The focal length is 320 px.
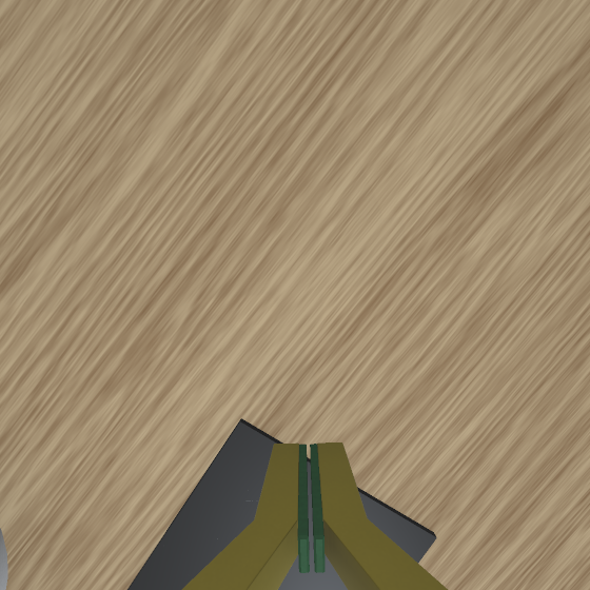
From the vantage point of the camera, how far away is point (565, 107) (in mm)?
117

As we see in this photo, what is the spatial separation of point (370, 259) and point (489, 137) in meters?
0.06

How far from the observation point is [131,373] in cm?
12.0

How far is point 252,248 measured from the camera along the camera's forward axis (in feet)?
0.38

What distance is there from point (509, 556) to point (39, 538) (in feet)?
0.63

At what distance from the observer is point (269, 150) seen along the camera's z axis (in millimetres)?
114

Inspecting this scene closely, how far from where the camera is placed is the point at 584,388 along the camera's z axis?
0.425 feet

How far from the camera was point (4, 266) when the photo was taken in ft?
0.37

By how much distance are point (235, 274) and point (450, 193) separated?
0.280 feet

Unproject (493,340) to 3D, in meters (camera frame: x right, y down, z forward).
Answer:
(0.078, 0.018, 0.125)

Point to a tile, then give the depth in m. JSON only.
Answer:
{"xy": [235, 508], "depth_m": 0.125}

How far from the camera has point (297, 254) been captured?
118 mm

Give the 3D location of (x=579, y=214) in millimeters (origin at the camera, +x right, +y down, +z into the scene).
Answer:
(109, -31, 122)

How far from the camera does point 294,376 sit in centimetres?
12.3

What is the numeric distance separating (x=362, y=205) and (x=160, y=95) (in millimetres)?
80
